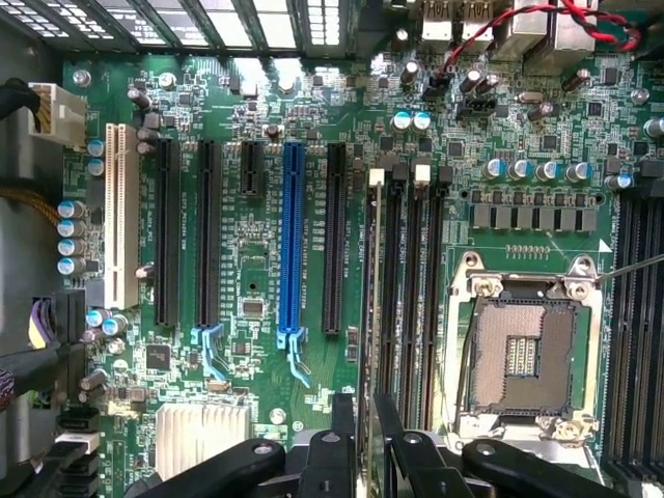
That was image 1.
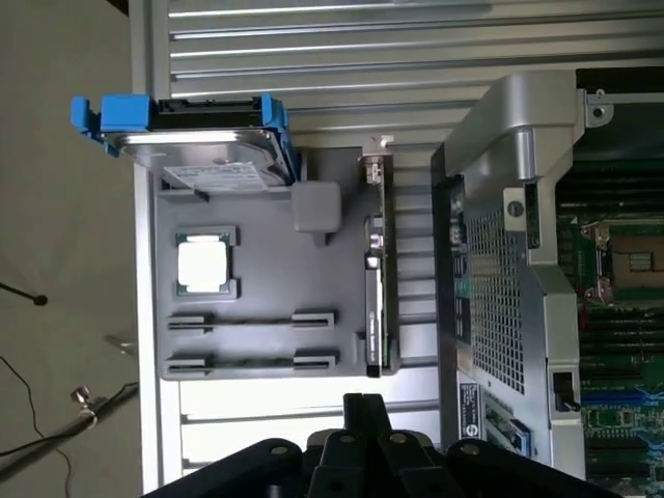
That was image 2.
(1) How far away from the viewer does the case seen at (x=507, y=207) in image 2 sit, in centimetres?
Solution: 22.5
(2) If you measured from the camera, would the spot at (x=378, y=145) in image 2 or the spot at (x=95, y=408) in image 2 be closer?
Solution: spot at (x=378, y=145) in image 2
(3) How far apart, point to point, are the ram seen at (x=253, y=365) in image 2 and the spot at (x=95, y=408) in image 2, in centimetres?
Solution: 33.9
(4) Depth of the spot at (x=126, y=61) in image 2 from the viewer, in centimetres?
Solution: 127.9
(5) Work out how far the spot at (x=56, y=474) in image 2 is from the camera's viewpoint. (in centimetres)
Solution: 119.7
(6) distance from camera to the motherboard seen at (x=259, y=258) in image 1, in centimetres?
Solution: 20.3
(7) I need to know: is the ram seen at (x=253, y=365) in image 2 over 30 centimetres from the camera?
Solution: yes
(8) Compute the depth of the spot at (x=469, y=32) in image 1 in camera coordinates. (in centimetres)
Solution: 18.2
